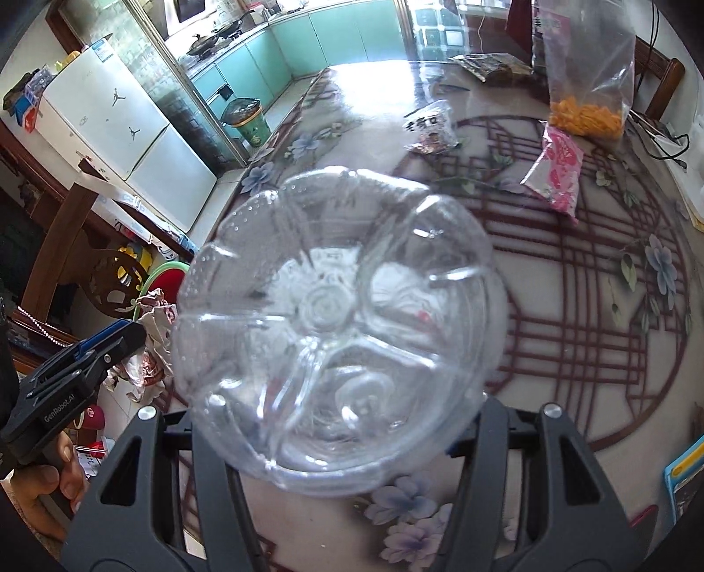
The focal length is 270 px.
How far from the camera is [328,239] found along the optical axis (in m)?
0.09

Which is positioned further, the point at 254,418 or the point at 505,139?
the point at 505,139

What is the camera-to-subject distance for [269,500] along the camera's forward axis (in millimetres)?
179

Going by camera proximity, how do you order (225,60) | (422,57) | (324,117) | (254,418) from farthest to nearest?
(225,60), (422,57), (324,117), (254,418)

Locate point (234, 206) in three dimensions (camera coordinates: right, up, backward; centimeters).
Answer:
(-16.6, 10.0, -35.4)

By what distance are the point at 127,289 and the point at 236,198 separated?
449mm

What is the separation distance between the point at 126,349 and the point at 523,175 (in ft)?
1.33

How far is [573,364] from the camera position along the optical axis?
0.16m

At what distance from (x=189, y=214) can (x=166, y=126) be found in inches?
24.98

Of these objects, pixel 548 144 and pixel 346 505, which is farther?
pixel 548 144

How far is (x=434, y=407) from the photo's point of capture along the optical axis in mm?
66

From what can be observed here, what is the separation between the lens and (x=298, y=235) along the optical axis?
0.09 m

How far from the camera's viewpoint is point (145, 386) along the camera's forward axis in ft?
0.46

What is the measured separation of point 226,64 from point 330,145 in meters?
2.04

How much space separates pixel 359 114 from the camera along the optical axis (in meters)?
0.38

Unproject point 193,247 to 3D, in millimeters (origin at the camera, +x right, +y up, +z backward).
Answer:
(-475, 86, -719)

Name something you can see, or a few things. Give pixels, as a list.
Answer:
- empty clear plastic bottle (334, 320)

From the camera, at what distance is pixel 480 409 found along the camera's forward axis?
0.218ft
